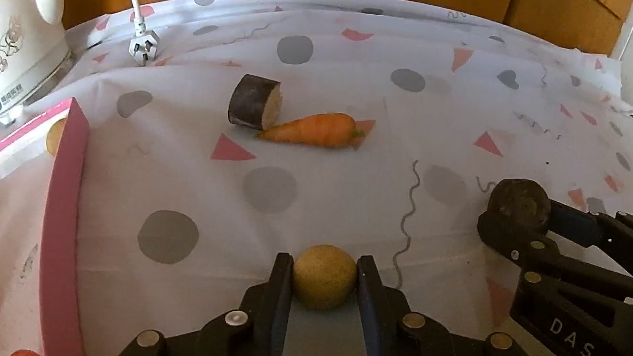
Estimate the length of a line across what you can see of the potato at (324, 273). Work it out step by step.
Actual span ≈ 2.5 cm
Endpoints: (324, 244), (324, 309)
Span in pixels = 309 − 244 = 65 px
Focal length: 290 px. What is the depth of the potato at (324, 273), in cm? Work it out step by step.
Depth = focal length × actual span ÷ span in pixels = 290 × 2.5 ÷ 65 = 11.2 cm
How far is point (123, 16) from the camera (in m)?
0.267
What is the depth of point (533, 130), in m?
0.217
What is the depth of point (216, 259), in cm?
12.0
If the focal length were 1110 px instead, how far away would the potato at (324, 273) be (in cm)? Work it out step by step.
Depth = focal length × actual span ÷ span in pixels = 1110 × 2.5 ÷ 65 = 42.7 cm
